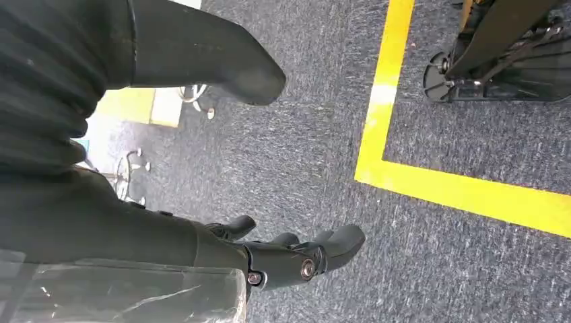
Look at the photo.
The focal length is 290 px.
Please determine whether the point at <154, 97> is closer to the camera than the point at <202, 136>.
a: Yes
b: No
b
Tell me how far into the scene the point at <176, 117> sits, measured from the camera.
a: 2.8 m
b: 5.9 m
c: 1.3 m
c
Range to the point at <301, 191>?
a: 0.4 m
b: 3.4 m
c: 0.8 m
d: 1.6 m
c
